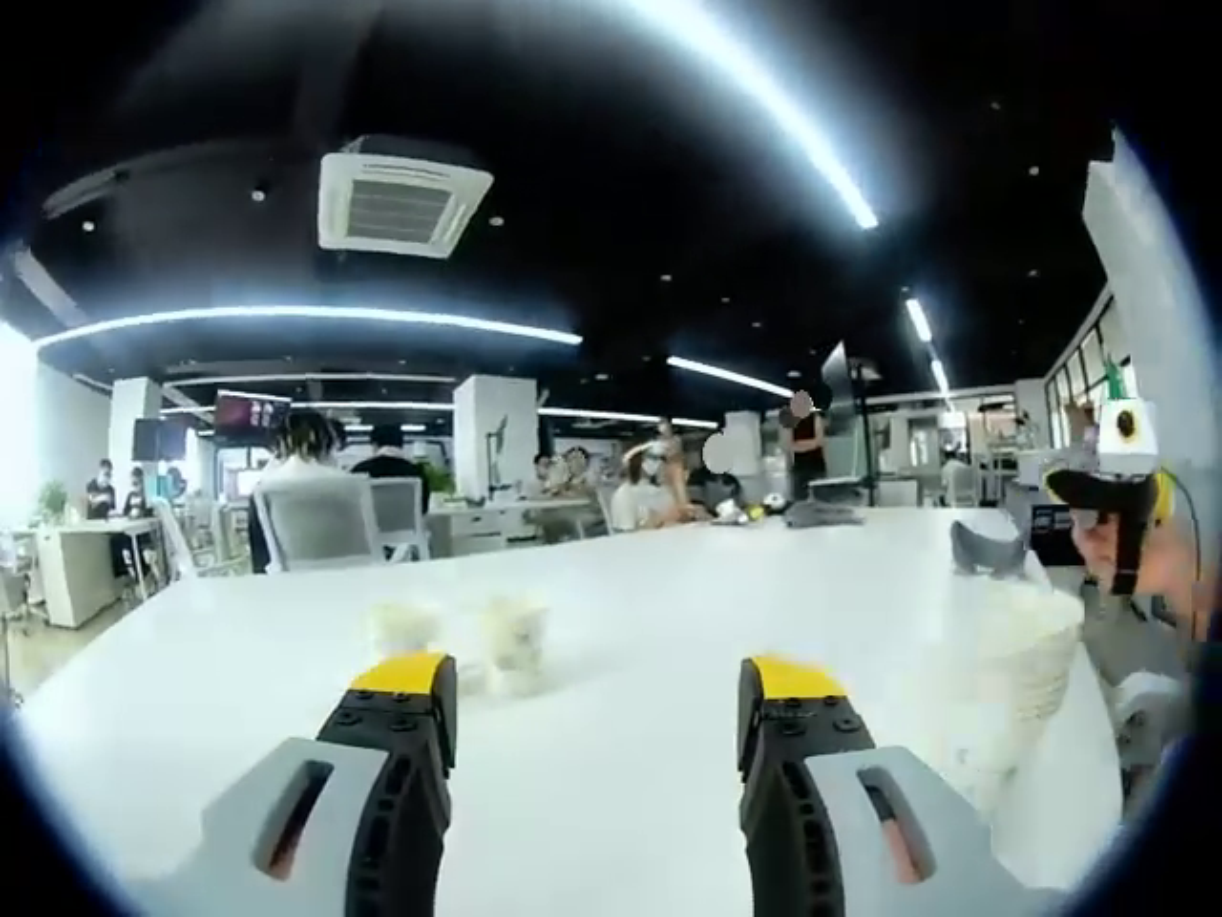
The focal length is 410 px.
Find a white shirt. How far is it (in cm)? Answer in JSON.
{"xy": [634, 501], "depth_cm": 186.5}
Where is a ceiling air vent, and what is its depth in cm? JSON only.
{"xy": [396, 205], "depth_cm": 164.9}
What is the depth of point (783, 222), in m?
2.289
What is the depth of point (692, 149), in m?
1.708
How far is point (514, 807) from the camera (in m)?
0.176
